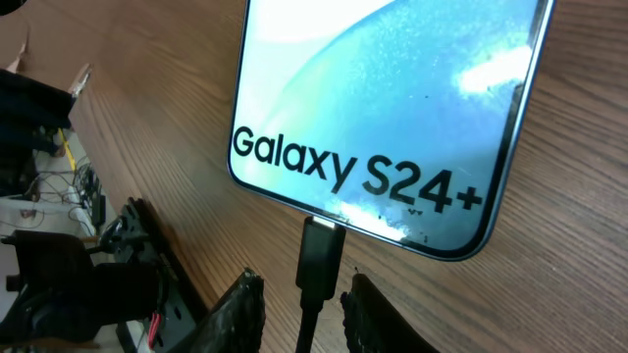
Q: To head to the black plug at (324,234), should the phone at (385,82) move down or up in the image?
A: Down.
Q: Should the gripper move to the right or to the left in order to pull away from the phone at (385,82)?
A: Left.
